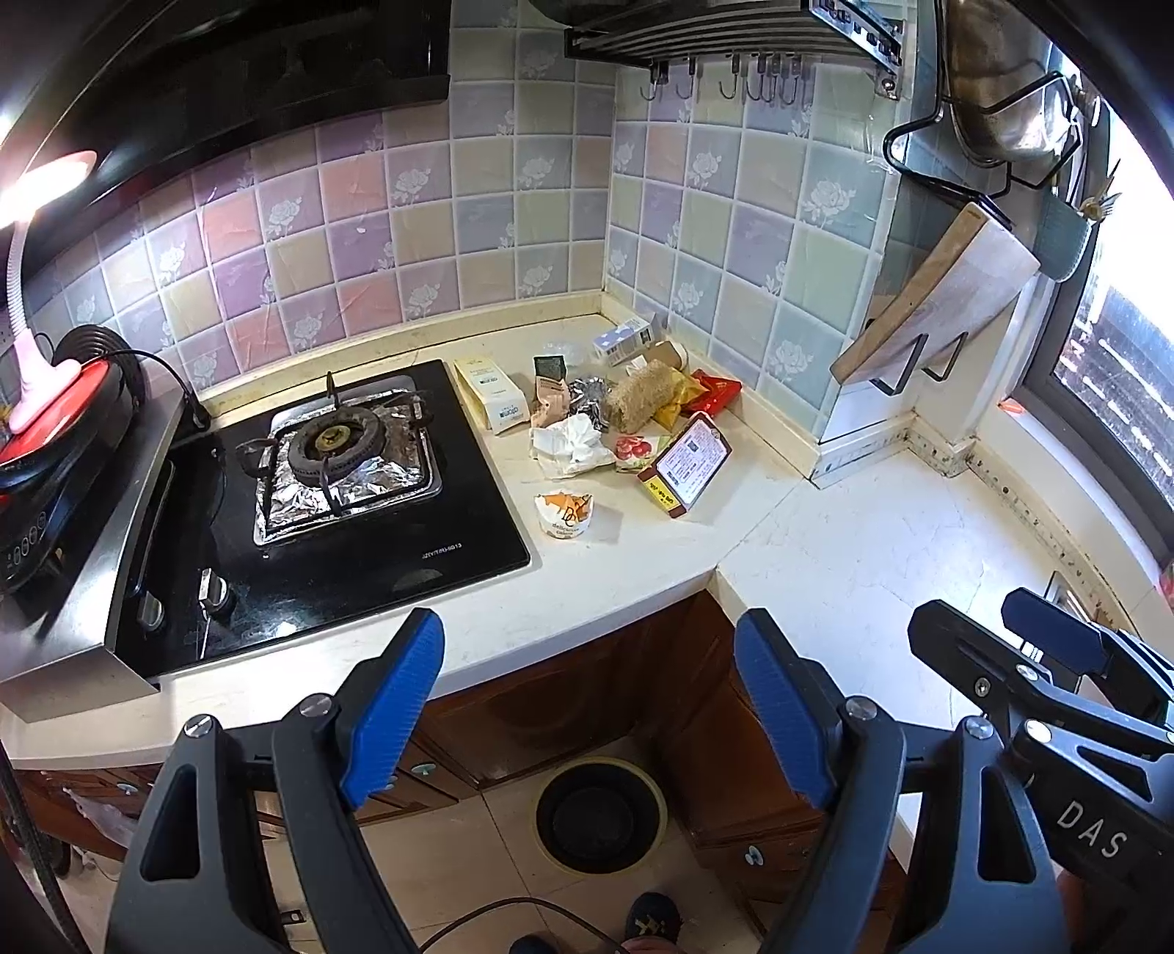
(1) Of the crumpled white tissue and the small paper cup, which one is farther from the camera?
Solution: crumpled white tissue
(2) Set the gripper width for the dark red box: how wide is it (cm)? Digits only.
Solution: 5.8
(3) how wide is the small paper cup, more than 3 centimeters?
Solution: Yes.
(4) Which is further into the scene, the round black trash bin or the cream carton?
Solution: round black trash bin
